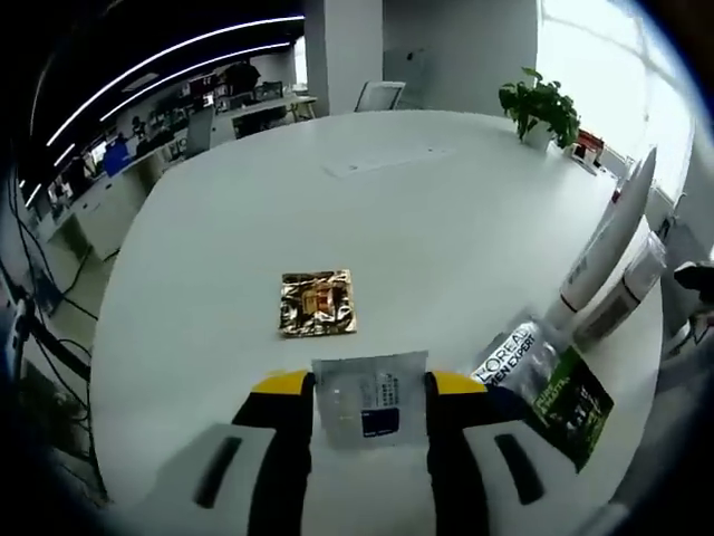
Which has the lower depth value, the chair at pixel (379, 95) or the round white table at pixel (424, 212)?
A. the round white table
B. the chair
A.

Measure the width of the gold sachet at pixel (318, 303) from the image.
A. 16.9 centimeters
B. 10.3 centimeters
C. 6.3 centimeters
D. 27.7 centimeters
C.

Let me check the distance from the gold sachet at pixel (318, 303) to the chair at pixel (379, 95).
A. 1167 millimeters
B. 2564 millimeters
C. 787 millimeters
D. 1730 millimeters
A.

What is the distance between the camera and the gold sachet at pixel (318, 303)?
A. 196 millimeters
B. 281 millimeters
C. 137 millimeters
A.

